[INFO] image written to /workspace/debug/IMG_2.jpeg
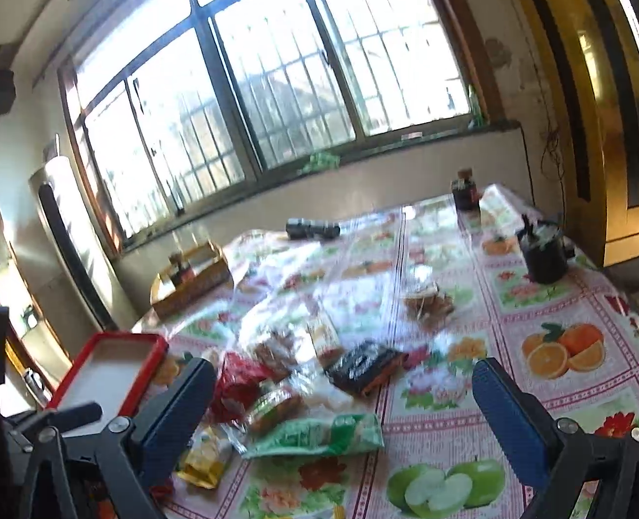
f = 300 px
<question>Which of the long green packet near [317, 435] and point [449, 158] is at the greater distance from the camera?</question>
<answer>point [449, 158]</answer>
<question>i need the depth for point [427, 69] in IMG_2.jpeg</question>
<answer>1.26 m</answer>
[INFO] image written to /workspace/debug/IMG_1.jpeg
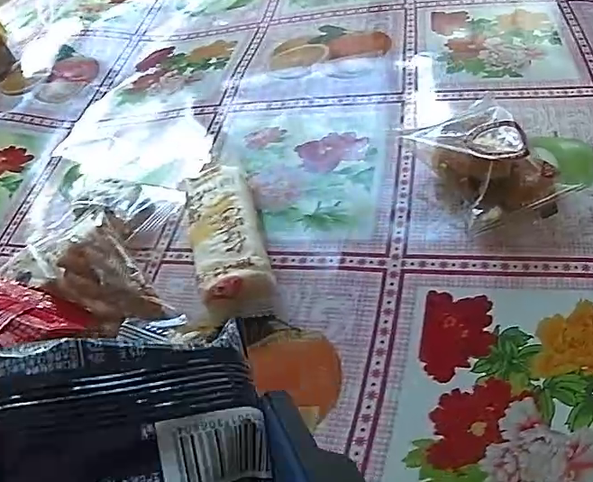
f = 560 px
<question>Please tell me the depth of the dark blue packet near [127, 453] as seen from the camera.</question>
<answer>0.10 m</answer>
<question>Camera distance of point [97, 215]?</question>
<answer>0.27 m</answer>
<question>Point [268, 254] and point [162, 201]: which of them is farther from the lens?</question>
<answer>point [162, 201]</answer>
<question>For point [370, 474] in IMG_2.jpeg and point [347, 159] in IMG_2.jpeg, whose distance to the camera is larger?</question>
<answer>point [347, 159] in IMG_2.jpeg</answer>
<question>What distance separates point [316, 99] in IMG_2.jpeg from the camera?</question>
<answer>1.48 m</answer>
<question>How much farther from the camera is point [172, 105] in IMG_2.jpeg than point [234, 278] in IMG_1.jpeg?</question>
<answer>1.36 m</answer>
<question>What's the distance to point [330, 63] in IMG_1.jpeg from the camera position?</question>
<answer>0.36 m</answer>
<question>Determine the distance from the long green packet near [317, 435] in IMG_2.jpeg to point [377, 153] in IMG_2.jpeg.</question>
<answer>1.27 m</answer>
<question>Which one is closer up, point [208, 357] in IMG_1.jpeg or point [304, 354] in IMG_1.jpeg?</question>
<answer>point [208, 357] in IMG_1.jpeg</answer>
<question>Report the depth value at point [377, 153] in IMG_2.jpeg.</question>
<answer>1.30 m</answer>
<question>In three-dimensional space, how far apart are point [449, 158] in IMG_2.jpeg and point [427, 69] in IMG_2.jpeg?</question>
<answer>0.52 m</answer>
